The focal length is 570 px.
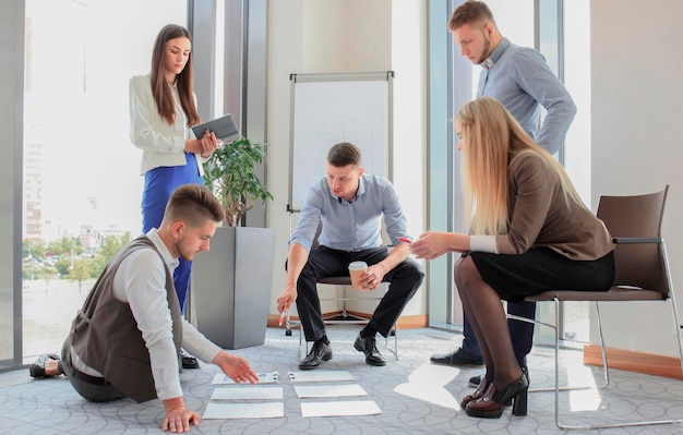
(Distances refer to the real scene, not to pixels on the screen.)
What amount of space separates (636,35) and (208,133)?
6.64ft

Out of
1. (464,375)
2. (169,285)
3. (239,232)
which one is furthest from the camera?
(239,232)

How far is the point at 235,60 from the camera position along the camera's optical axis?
4047 mm

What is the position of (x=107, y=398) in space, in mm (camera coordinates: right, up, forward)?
(-832, -644, 2029)

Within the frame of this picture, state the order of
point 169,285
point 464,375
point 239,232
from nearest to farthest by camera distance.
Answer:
point 169,285, point 464,375, point 239,232

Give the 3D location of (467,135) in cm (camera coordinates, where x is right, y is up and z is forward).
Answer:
(43, 28, 194)

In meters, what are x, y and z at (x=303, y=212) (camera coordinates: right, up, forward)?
(-0.19, 0.03, 2.88)

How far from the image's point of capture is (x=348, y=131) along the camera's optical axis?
147 inches

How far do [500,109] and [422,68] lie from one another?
2243 mm

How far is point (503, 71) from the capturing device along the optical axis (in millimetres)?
2387

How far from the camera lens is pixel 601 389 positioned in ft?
7.47

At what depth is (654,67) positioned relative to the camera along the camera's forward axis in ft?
8.45

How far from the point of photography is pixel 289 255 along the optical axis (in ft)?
8.87

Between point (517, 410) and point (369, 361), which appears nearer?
point (517, 410)

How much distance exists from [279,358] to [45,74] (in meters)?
1.83

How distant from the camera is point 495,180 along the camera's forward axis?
6.12ft

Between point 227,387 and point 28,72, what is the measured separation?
179 centimetres

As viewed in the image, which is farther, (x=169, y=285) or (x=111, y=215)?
(x=111, y=215)

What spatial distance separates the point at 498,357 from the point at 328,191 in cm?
140

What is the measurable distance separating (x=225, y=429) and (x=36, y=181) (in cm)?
174

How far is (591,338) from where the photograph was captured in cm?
276

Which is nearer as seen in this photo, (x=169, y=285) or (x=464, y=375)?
(x=169, y=285)

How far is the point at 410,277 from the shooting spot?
2.73m
